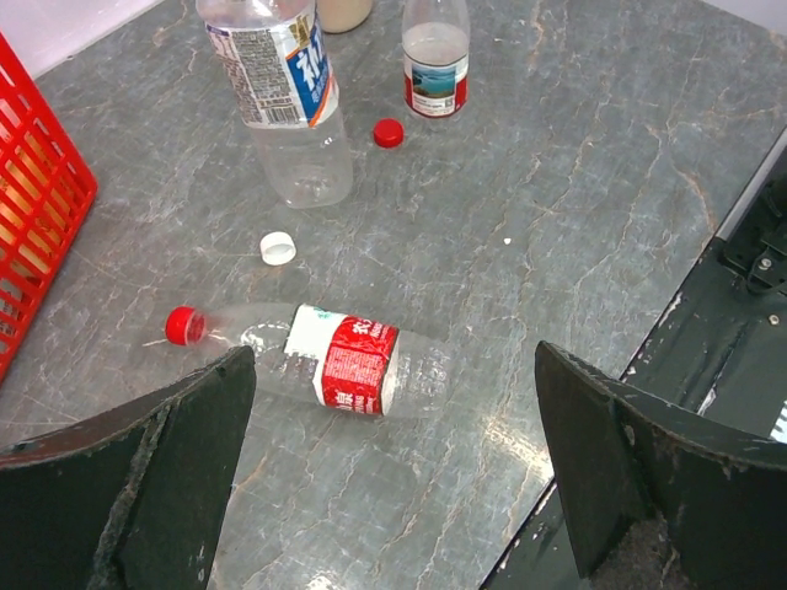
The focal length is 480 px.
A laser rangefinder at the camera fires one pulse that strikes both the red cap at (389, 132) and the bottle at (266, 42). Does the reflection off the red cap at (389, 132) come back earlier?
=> No
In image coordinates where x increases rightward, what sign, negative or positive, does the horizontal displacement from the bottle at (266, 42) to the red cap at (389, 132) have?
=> Positive
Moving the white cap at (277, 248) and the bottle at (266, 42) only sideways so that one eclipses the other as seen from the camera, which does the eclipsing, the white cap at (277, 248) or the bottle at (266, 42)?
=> The bottle
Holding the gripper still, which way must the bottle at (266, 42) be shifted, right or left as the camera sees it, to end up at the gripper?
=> Right
